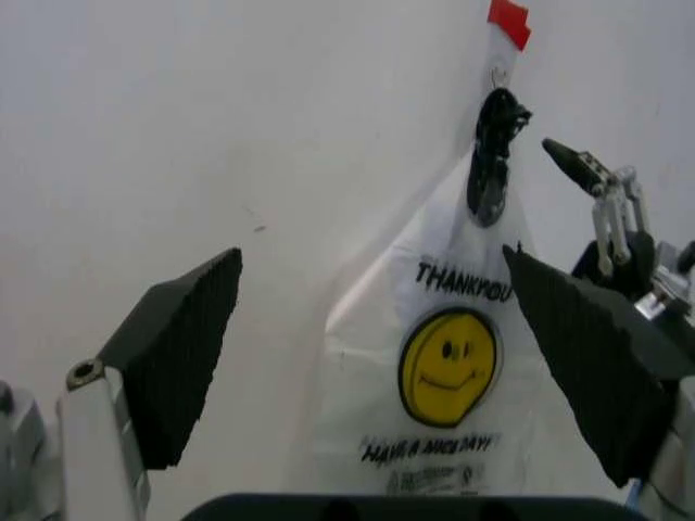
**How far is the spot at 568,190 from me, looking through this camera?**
Approximately 46.9 cm.

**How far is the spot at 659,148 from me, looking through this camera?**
Approximately 49.4 cm.

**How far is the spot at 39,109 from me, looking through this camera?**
Approximately 30.9 cm.

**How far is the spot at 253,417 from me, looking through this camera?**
Approximately 41.9 cm.

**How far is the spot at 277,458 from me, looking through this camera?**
Approximately 43.6 cm.

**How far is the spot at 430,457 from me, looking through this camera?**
Approximately 42.7 cm.

